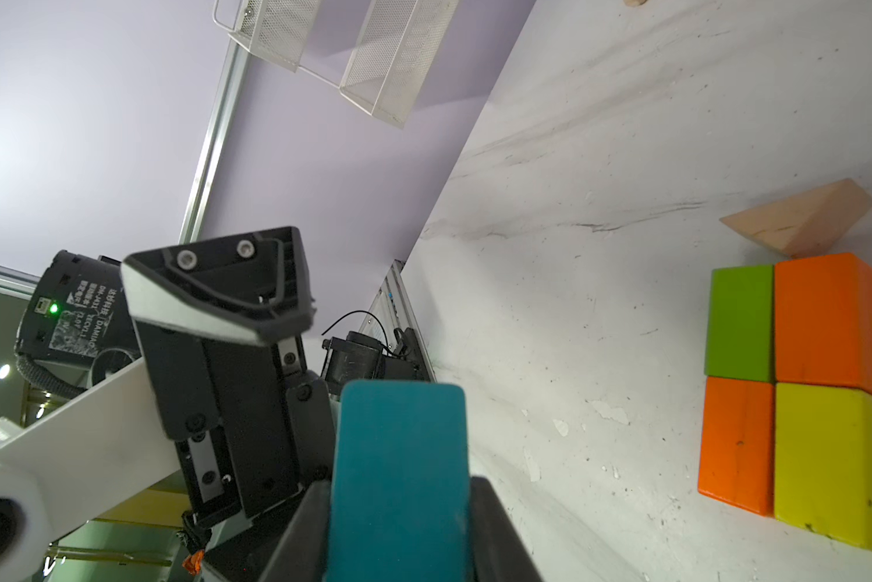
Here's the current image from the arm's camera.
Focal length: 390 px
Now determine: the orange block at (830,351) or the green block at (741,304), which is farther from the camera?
The green block.
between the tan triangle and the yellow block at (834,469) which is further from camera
The tan triangle.
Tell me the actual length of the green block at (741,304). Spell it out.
Six centimetres.
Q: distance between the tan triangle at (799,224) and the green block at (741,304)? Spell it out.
Five centimetres.
